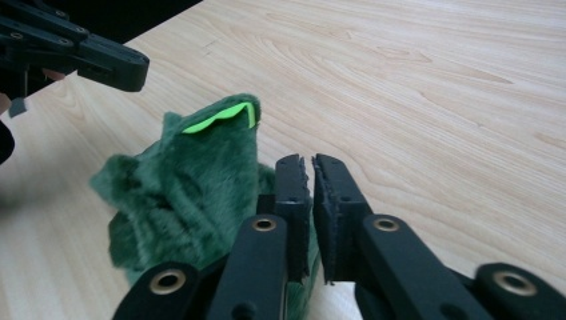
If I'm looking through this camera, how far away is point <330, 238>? about 7.9 cm
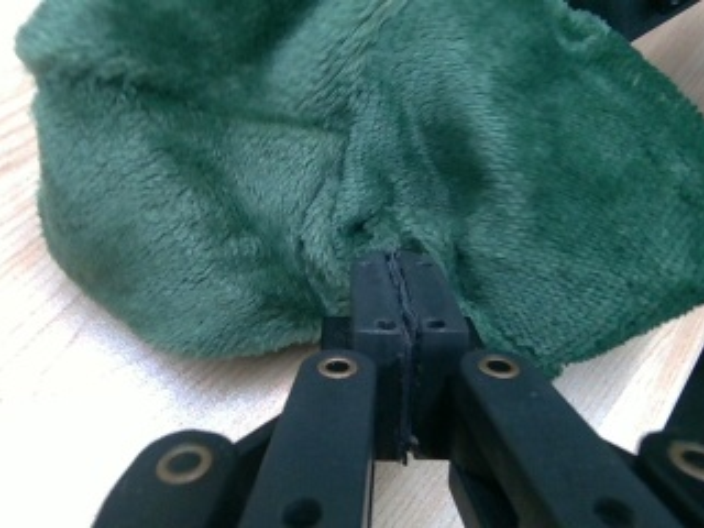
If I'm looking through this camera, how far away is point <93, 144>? about 9.9 cm
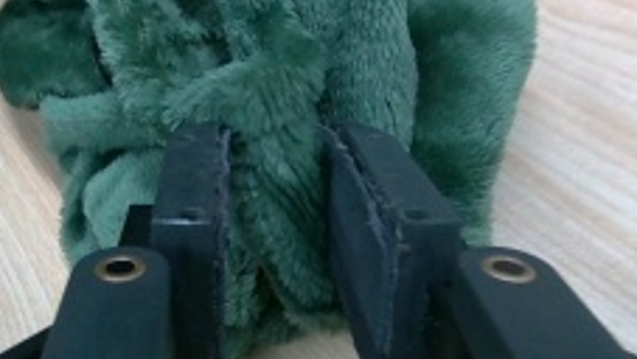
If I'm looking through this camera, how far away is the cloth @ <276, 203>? about 10.0 cm
